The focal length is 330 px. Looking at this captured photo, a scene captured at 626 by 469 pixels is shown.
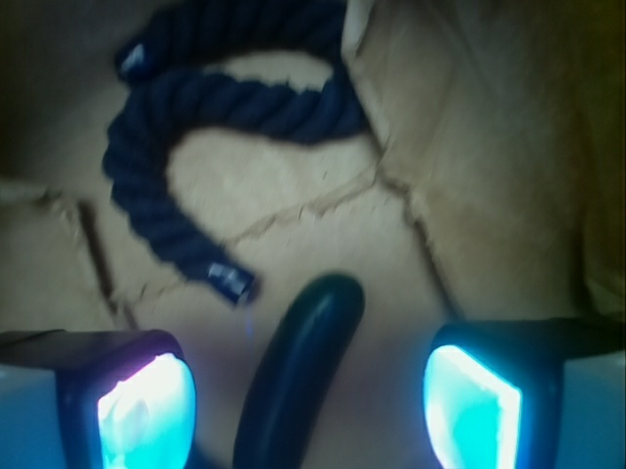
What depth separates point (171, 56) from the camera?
0.10 metres

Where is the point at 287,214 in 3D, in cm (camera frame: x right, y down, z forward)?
(-0.9, -0.7, 11.5)

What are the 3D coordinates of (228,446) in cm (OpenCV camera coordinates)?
(-2.9, 7.4, 10.7)

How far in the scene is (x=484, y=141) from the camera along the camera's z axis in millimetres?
118

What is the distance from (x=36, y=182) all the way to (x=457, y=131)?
153 millimetres

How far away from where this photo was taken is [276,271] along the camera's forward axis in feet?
0.37

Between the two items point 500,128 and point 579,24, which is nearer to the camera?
point 579,24

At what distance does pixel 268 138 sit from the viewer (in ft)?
0.38

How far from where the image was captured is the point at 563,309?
0.12 m

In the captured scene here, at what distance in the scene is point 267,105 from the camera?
0.10 meters

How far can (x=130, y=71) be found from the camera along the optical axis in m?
0.10

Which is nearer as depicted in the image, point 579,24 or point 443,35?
point 579,24

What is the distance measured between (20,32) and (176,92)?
56mm

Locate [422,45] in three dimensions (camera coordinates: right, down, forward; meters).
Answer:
(0.039, -0.067, 0.113)

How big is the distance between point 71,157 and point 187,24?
61 mm

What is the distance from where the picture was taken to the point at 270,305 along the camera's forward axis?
0.11 metres

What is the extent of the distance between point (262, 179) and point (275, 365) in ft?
0.20

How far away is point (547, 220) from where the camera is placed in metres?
0.12

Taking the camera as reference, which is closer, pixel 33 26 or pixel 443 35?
pixel 33 26
